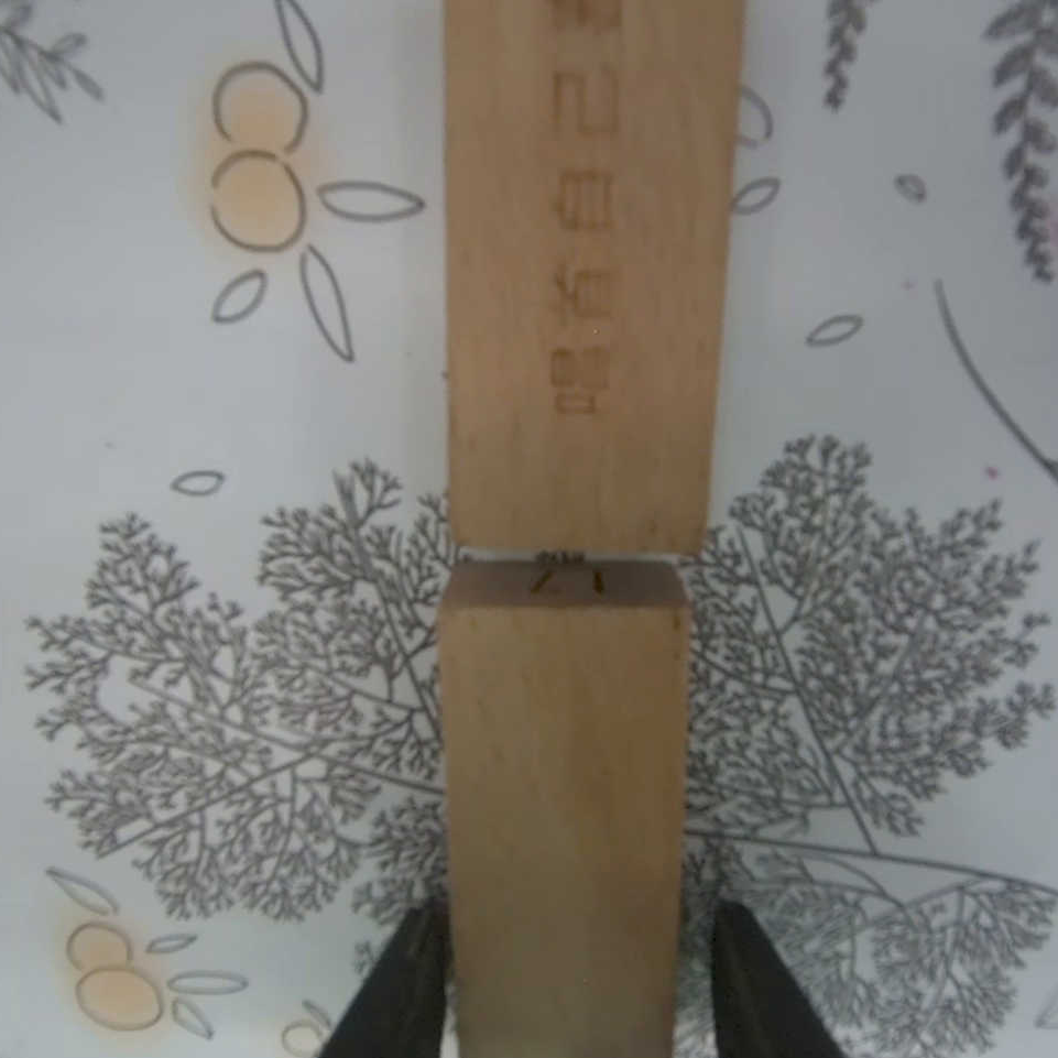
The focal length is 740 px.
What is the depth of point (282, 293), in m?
0.079
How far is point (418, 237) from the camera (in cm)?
7.7
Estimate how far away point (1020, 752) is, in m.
0.092
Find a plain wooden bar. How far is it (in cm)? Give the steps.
Position in the image: (560, 641)
Opposite edges: (449, 870), (679, 870)
Span in the image = 679 - 449 = 230 px
Physical span ≈ 2.5 cm
Depth = focal length * physical span / span in the image = 740 * 2.5 / 230 = 8.0 cm
